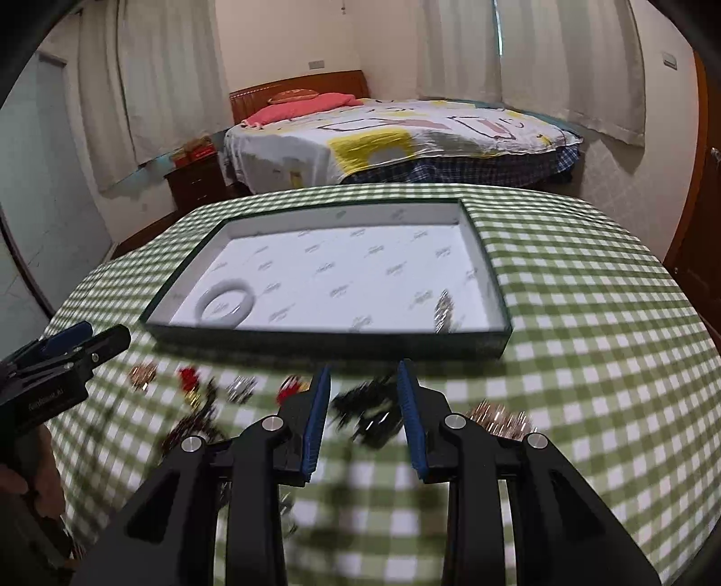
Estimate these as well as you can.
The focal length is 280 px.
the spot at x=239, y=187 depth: 209 cm
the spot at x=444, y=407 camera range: 9 cm
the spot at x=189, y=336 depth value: 21 cm
